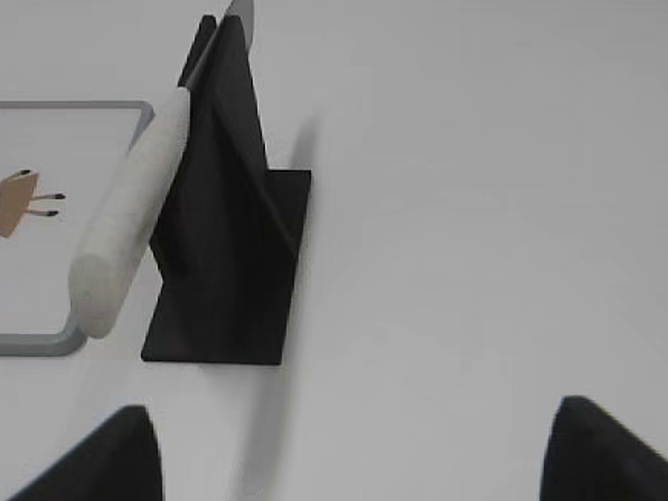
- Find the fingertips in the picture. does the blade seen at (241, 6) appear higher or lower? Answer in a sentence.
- The blade seen at (241, 6) is higher in the picture.
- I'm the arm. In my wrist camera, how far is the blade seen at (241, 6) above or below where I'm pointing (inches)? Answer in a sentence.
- Relative to where the jaws point in the wrist view, the blade seen at (241, 6) is 2.0 inches up.
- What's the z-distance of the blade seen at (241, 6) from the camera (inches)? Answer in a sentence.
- By my estimate, the blade seen at (241, 6) is 17.6 inches from the camera.
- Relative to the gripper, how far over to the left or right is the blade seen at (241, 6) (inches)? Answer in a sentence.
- The arm's lateral step to align the jaws with the blade seen at (241, 6) is 2.4 inches left.
